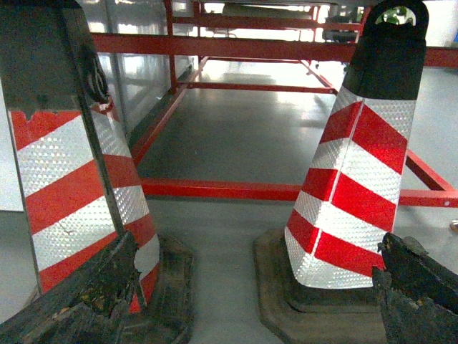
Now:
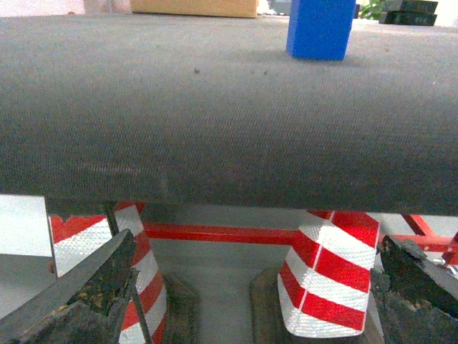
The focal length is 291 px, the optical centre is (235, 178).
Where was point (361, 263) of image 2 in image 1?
[386, 193]
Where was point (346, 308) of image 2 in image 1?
[365, 252]
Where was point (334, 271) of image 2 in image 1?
[354, 203]
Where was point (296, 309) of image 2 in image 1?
[308, 254]
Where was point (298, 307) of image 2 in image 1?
[310, 251]
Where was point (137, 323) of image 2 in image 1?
hidden
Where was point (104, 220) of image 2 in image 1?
[80, 117]
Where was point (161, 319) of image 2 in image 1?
[152, 267]
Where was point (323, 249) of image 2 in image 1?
[341, 175]
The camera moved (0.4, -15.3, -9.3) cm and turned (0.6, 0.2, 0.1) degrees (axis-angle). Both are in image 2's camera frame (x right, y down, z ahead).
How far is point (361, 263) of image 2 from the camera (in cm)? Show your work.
Same point in image 1: (386, 193)
Lens distortion: small
With the camera's turn undone = (386, 193) rotated by (-0.6, -0.2, -0.1) degrees = (385, 196)
Shift in y = 196 − 263 = -67 px
Pixels from centre = 196 − 178 = 18 px
Depth = (focal length × move down − pixels from centre × move ahead) ÷ shift = (291 × (-15.3) − 18 × (-9.3)) ÷ (-67) = (-4452.3 − (-167.4)) ÷ (-67) = -4284.9 ÷ (-67) = 64.0 cm
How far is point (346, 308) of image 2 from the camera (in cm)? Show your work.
Same point in image 1: (365, 252)
Lens distortion: small
With the camera's turn undone = (365, 252) rotated by (-0.6, -0.2, -0.1) degrees = (364, 255)
Shift in y = 255 − 308 = -53 px
Pixels from centre = 255 − 178 = 77 px
Depth = (focal length × move down − pixels from centre × move ahead) ÷ shift = (291 × (-15.3) − 77 × (-9.3)) ÷ (-53) = (-4452.3 − (-716.1)) ÷ (-53) = -3736.2 ÷ (-53) = 70.5 cm
